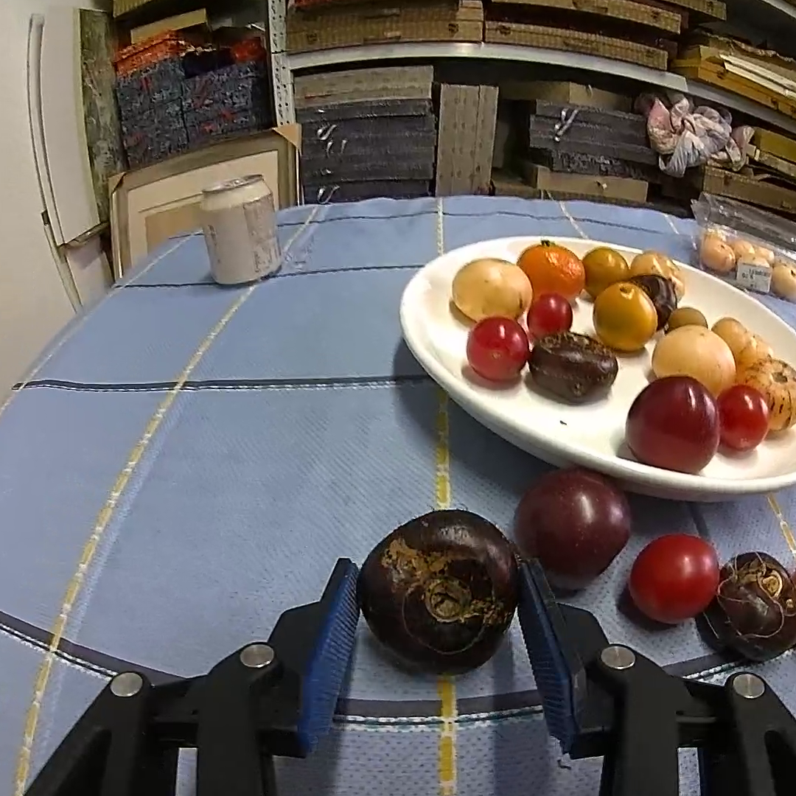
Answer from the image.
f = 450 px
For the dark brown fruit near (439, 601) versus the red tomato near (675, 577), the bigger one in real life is the dark brown fruit.
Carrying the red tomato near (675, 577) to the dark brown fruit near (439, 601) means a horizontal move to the left in the frame.
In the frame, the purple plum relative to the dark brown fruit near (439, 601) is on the right.
